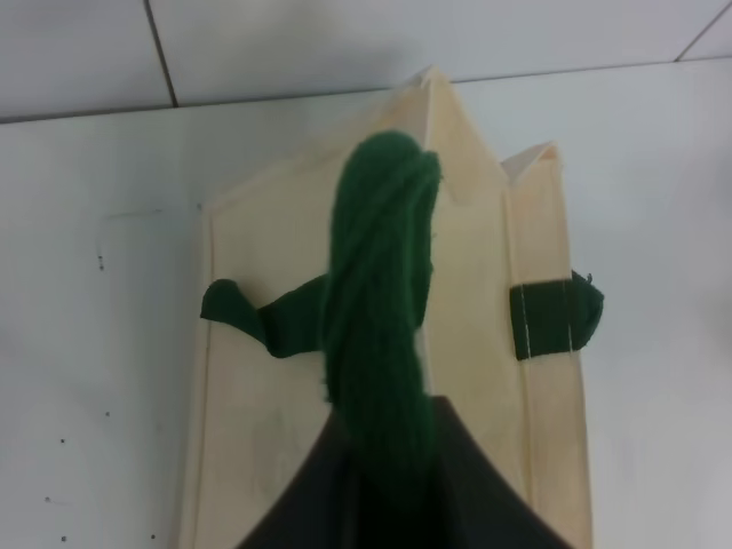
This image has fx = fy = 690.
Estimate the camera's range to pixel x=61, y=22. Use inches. 16.2 in
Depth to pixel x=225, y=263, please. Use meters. 0.474 m
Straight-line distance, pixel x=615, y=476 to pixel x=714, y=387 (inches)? 4.0 in
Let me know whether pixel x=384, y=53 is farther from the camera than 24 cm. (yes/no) yes
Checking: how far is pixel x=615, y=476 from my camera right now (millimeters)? 481 mm
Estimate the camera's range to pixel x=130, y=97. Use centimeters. 50.3 cm
